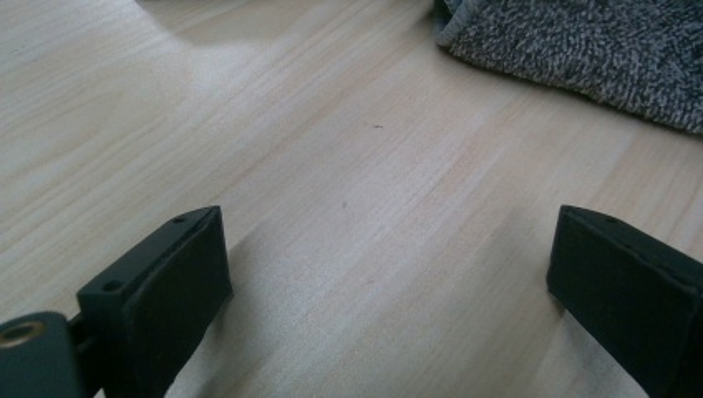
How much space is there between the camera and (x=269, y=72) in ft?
0.46

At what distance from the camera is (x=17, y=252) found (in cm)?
10.5

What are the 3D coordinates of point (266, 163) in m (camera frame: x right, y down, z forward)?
(-0.029, -0.012, 0.120)

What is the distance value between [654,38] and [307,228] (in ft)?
0.47

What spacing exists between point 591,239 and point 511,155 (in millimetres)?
56

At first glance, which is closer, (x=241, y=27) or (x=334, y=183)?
(x=334, y=183)

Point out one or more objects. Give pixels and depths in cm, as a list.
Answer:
- cloth [582,50]: 12.8 cm

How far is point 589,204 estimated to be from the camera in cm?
11.4

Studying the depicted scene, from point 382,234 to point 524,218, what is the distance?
0.148 ft

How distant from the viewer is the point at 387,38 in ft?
0.48

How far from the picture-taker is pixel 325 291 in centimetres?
10.1

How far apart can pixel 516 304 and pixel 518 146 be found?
0.179 feet

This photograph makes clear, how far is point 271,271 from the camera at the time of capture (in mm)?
103

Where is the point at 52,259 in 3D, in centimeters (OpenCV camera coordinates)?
(-8.7, 1.8, 10.4)

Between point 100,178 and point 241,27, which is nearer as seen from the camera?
point 100,178

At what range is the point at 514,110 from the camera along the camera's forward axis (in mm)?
131

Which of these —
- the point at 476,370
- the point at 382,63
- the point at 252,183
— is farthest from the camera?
the point at 382,63

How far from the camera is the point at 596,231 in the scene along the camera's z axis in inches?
2.80
